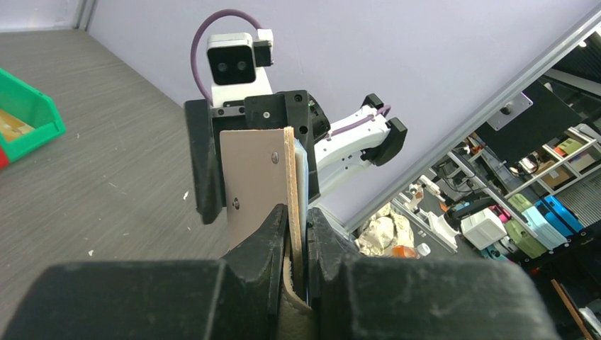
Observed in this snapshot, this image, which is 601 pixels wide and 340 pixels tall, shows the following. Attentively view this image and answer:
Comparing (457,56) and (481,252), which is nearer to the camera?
(457,56)

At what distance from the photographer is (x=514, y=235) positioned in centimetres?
416.1

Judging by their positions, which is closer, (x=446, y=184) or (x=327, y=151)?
(x=327, y=151)

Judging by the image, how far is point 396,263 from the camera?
0.034 metres

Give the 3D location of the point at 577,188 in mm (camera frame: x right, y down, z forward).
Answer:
(3734, 226, 4082)

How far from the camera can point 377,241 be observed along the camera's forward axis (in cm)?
97.4

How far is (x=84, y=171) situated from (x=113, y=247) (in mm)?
172

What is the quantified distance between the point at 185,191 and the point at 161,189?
0.052 metres

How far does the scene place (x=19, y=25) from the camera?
2.395ft

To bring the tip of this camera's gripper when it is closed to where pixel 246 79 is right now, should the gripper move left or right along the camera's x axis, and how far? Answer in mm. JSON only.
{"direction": "left", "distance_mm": 50}

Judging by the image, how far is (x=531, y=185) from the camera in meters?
4.317

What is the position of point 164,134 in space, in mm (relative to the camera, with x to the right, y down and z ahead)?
(-351, -98, 792)

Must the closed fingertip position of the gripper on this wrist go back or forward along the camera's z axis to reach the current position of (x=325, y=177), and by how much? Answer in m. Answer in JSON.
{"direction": "forward", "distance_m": 0.459}

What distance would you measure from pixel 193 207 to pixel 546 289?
5096 mm

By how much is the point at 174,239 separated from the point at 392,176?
621 millimetres

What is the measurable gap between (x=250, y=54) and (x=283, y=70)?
0.577 meters

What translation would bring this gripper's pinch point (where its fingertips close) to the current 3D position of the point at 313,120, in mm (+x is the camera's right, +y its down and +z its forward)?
(18, -79, 214)

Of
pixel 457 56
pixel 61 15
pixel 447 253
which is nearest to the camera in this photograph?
pixel 457 56

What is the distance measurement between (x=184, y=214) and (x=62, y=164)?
240 mm

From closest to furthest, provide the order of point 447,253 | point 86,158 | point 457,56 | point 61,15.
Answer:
point 86,158 < point 457,56 < point 61,15 < point 447,253

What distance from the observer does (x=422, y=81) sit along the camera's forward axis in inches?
30.74

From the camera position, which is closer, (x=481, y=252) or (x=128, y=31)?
(x=128, y=31)

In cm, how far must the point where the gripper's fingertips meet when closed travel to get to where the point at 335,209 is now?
86.8

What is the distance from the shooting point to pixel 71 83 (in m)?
0.709

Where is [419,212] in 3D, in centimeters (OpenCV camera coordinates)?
(58.3, 19.7, 149.7)

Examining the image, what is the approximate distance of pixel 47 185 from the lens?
0.520 m

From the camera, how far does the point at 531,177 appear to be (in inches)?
168.64
